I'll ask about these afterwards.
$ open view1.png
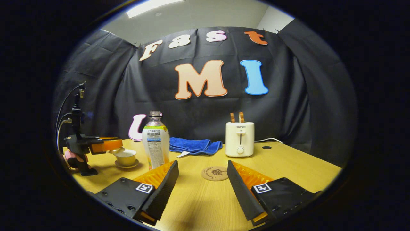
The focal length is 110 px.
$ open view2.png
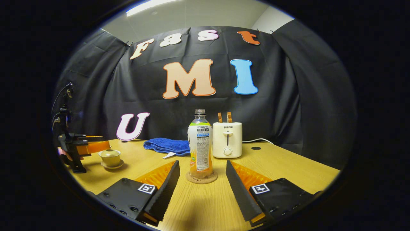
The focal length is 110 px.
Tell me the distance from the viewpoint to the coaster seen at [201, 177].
Roughly 25.7 cm from the viewpoint.
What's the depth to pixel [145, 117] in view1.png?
Looks like 88.4 cm.
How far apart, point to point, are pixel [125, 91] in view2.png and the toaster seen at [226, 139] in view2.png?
That's roughly 108.2 cm.
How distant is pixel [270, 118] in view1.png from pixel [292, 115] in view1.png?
Estimated: 19.5 cm.
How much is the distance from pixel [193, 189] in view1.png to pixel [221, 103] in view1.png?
Estimated: 64.5 cm.
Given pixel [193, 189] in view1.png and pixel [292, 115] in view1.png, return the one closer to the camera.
Should be pixel [193, 189] in view1.png.
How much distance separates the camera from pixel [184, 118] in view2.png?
That's 76.7 cm.
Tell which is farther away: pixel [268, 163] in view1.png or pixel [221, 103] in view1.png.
The farther one is pixel [221, 103] in view1.png.
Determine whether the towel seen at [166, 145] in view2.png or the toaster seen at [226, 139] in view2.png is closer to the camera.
The toaster is closest.
